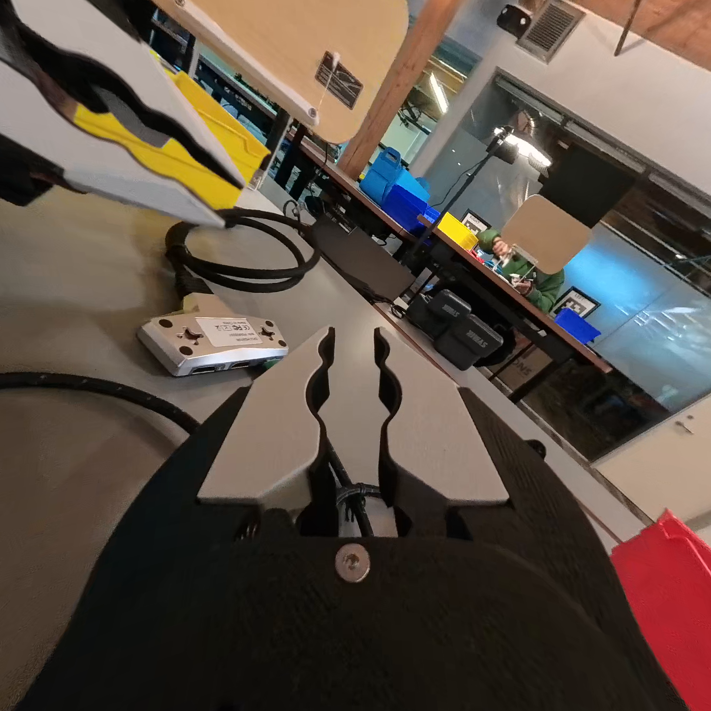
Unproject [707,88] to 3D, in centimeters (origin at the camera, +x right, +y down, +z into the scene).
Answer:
(294.6, -223.6, 249.7)

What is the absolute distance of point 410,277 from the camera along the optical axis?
59.6 centimetres

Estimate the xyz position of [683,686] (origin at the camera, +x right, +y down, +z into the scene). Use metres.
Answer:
(0.155, 0.156, 0.141)

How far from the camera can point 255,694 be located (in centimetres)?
3.8

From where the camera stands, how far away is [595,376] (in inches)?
129.92

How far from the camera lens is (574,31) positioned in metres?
2.806

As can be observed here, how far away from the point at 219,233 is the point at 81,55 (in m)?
0.241

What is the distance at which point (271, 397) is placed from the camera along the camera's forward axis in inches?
3.61

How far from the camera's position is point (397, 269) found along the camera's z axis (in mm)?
602

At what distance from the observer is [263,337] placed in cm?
22.6

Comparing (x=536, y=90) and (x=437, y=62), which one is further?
(x=437, y=62)

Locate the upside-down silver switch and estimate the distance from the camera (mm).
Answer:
(213,342), 189 mm

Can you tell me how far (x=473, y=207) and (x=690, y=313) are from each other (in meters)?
2.363

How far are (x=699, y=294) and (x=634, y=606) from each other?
406.6 centimetres

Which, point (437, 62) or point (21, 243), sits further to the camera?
point (437, 62)

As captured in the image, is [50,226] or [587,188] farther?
[587,188]

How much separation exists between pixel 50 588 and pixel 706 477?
473.1 cm

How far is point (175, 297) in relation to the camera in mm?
230
